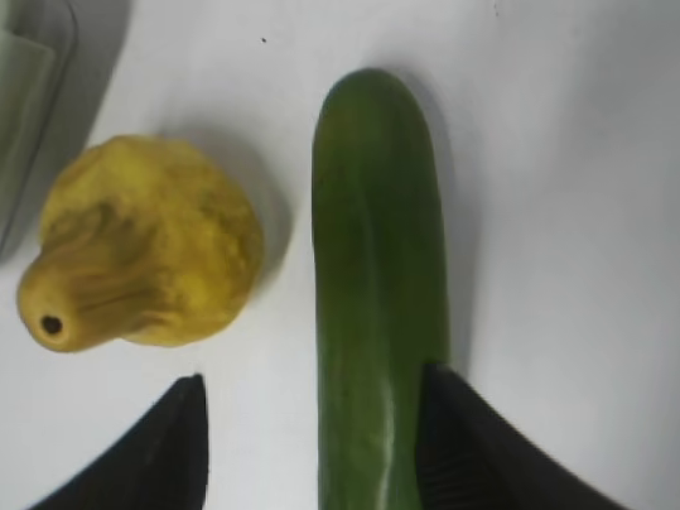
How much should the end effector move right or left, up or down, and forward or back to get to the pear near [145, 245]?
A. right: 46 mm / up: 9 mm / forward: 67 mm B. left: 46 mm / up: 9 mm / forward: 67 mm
B
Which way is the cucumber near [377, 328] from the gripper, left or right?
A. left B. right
B
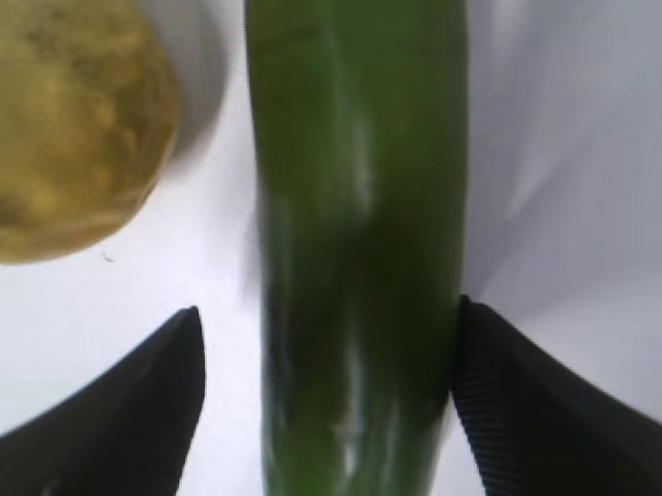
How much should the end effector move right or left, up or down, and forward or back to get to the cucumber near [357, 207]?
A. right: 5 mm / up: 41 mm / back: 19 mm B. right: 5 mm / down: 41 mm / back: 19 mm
A
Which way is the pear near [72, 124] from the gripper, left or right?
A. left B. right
A
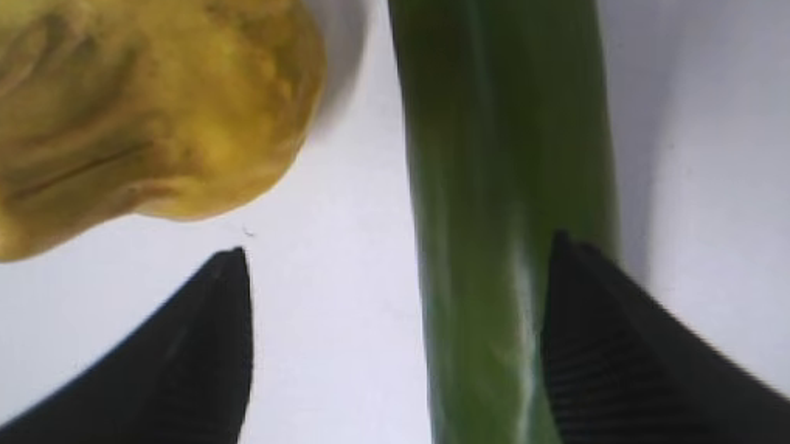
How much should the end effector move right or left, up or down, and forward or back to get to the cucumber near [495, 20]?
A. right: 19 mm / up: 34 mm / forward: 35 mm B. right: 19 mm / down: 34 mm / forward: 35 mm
A
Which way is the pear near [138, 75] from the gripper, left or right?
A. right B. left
B
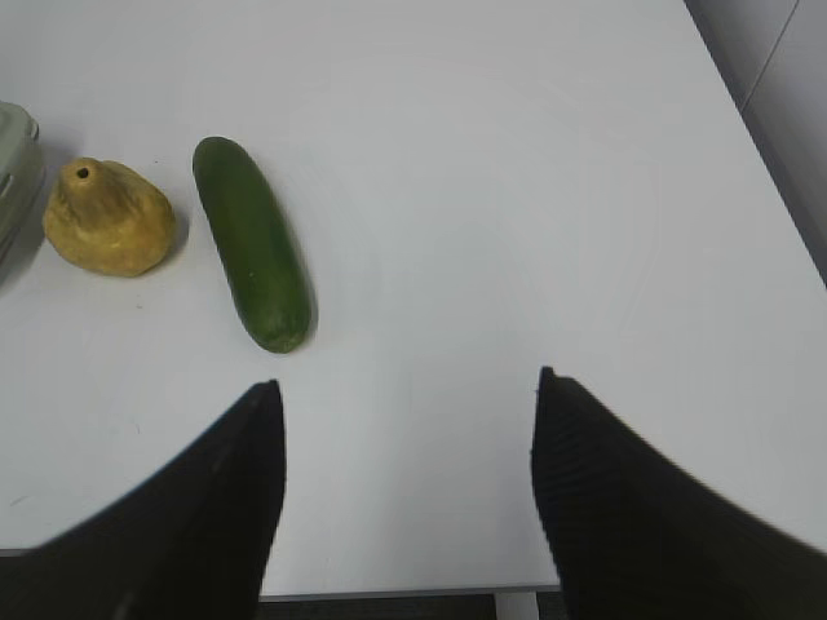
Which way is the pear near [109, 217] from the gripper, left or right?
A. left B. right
A
